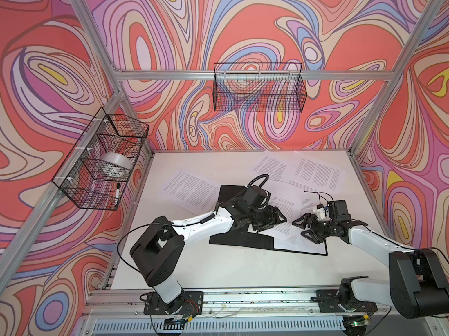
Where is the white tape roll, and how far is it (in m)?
(113, 166), 0.713 m
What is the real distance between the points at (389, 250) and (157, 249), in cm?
53.2
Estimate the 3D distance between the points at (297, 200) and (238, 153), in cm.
44.9
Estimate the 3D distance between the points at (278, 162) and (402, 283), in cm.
82.2
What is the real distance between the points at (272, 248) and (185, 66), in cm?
85.8
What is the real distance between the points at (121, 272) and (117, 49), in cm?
88.2
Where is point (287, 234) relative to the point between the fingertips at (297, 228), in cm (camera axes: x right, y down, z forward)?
-4.1, 3.0, 0.8
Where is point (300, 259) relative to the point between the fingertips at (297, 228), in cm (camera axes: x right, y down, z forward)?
0.2, 11.6, -3.6
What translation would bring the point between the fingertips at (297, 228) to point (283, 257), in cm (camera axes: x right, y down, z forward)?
-6.1, 11.1, -2.8
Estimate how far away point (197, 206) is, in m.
1.00
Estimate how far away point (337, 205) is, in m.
0.73
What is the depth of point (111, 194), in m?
0.75
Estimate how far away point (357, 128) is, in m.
1.18
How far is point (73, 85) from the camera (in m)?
0.71
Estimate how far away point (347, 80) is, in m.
0.98
